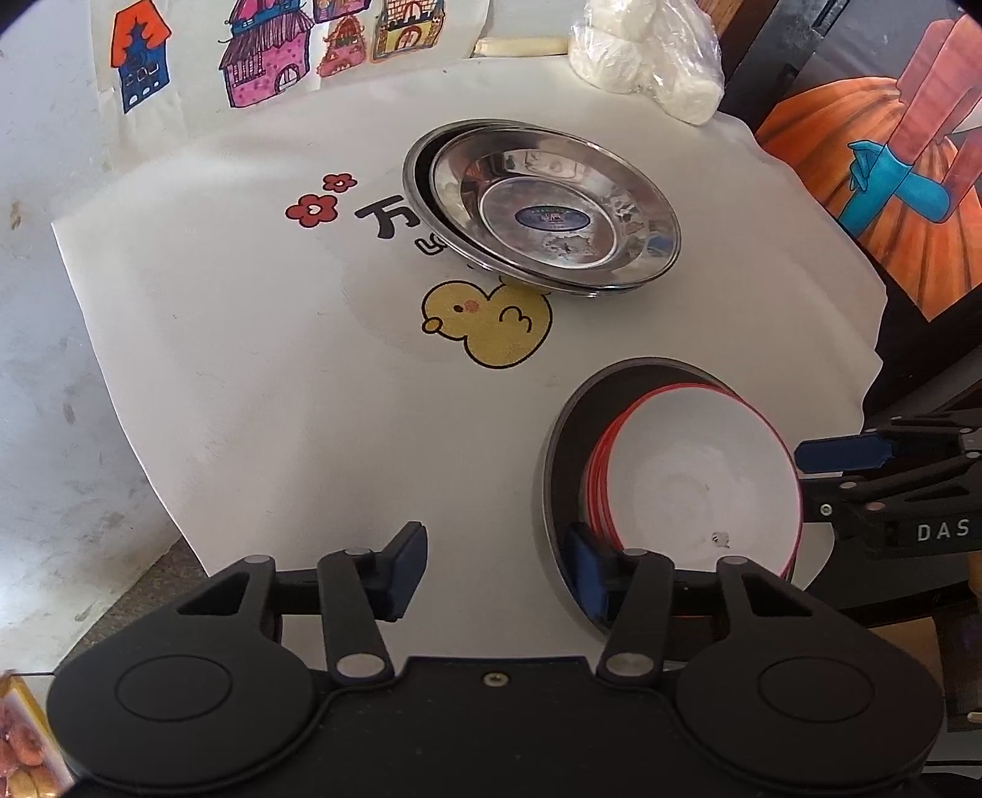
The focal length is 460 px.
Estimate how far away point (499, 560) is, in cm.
18.6
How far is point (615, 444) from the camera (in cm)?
15.1
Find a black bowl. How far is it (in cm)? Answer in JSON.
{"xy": [552, 454], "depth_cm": 15.3}
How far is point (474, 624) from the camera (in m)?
0.172
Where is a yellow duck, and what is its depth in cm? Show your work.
Location: (484, 320)
Edge pixels: (422, 321), (550, 329)
Size in the image = sqrt((550 - 422)**2 + (329 - 321)**2) = 128 px
Real size ~ 6.9 cm
Depth = focal length * real size / size in the image = 460 * 6.9 / 128 = 24.8 cm
